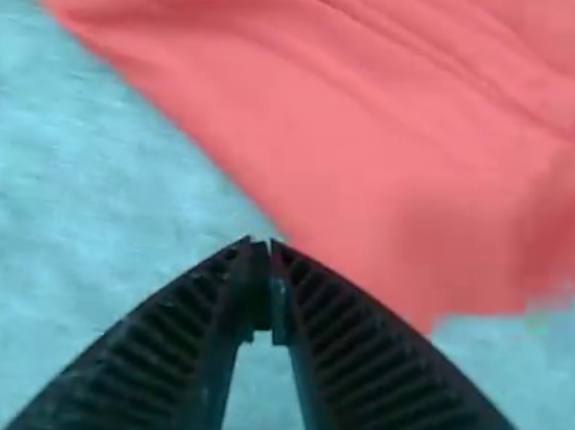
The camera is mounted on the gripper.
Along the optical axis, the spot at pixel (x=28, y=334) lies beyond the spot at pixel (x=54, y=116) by 42 millimetres.
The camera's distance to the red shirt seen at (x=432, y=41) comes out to 172 millimetres.
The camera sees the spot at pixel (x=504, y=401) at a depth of 242 millimetres.
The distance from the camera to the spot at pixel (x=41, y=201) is 203 millimetres.
